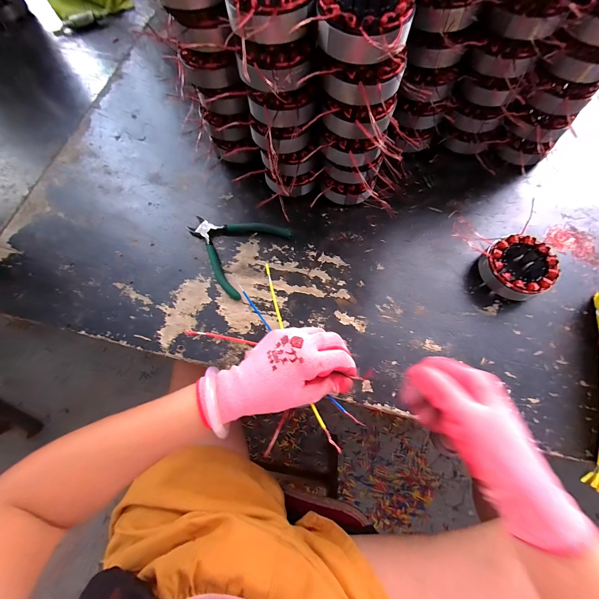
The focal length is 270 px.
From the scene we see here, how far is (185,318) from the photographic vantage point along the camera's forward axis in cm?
36.8

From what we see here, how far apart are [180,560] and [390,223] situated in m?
0.51

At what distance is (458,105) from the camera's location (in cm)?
40.7

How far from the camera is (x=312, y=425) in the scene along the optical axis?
828 millimetres

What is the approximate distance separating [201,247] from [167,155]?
0.19 meters

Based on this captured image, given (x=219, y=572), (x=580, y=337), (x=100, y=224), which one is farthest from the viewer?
(x=100, y=224)

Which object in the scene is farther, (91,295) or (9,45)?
(9,45)

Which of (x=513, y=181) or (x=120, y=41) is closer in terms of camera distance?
(x=513, y=181)

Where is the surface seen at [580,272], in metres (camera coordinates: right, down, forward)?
(0.403, -0.039, 0.390)

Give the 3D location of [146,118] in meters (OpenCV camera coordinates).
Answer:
(-0.277, -0.329, 0.493)

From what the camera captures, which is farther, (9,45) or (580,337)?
(9,45)

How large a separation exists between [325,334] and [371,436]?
680 mm

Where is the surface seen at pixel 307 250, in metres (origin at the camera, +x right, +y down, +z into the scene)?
(0.011, -0.074, 0.411)

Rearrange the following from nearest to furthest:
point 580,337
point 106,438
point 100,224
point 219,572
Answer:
point 106,438, point 219,572, point 580,337, point 100,224

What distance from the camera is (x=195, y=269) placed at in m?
0.40

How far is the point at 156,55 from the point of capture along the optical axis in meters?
0.55

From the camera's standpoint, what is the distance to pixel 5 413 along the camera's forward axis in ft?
2.66

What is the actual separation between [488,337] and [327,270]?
0.23m

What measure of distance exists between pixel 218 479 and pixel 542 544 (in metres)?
0.35

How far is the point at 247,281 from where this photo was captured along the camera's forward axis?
0.39 meters

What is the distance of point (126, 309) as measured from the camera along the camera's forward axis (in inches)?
14.62

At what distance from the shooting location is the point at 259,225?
408 mm

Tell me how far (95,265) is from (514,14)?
0.61 meters
